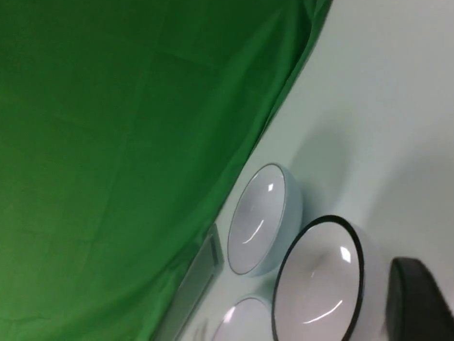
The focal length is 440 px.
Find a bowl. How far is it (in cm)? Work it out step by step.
Pixel: (267, 218)
Endpoints: (243, 274), (288, 170)
Span in pixels = sqrt((288 - 243)**2 + (274 - 170)**2) = 113 px
True span ~ 12.5 cm
Distance from the camera = focal length * true span / span in pixels = 440 * 12.5 / 113 = 48.7 cm
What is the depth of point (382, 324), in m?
0.290
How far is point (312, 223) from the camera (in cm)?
35.1
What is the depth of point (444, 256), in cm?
29.6
